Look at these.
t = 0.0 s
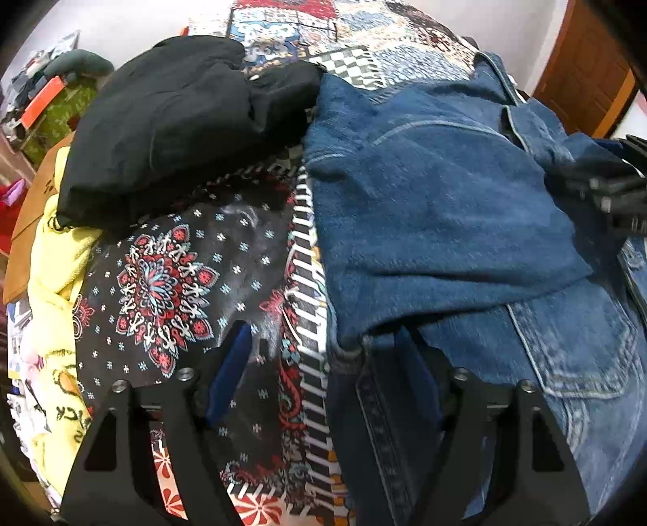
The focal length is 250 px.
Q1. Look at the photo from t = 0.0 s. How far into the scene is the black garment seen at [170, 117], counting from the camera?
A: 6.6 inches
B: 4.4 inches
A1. B

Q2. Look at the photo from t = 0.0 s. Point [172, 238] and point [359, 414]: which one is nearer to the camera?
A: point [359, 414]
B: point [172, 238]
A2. A

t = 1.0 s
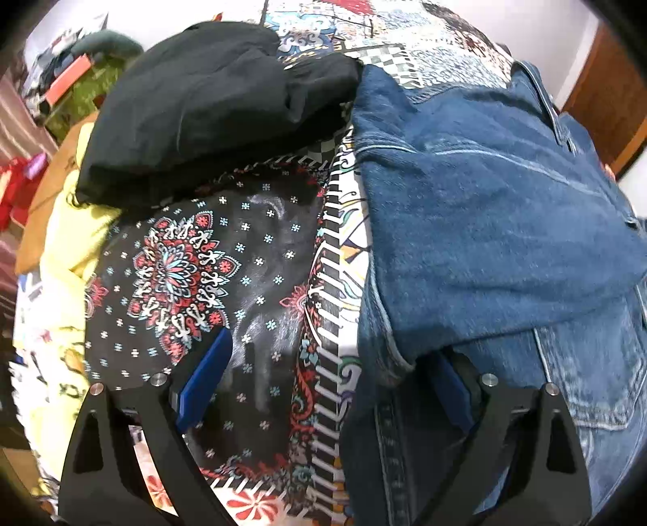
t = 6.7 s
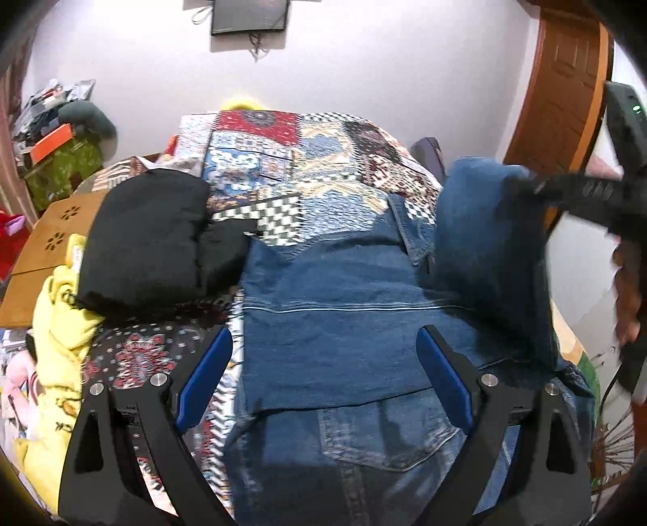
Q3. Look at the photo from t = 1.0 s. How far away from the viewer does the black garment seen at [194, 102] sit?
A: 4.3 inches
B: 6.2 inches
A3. A

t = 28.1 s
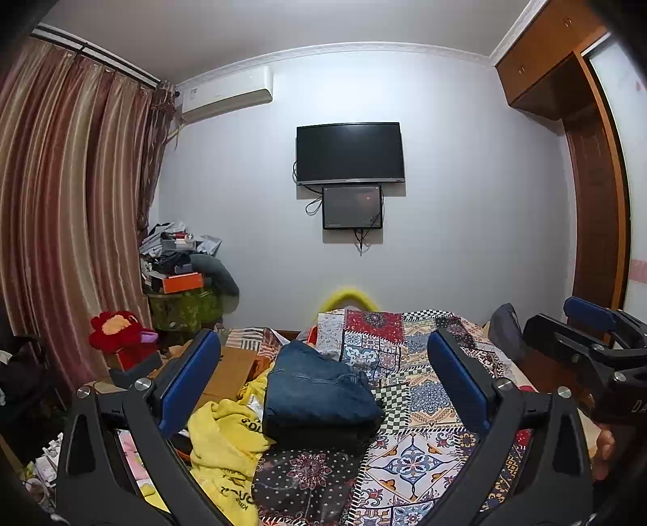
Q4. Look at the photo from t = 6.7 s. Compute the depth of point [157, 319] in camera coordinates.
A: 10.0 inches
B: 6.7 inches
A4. A

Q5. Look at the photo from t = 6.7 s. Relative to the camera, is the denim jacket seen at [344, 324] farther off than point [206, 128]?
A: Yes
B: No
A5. B

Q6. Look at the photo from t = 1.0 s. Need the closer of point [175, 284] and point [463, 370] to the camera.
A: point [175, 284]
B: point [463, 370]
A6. B

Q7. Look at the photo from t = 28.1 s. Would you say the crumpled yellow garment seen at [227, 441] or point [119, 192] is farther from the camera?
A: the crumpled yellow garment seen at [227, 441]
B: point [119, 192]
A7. B

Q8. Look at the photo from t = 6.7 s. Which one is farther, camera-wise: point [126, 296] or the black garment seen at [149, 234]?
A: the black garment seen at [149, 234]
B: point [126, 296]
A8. A

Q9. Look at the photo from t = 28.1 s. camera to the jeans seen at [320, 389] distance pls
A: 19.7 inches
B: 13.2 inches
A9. A

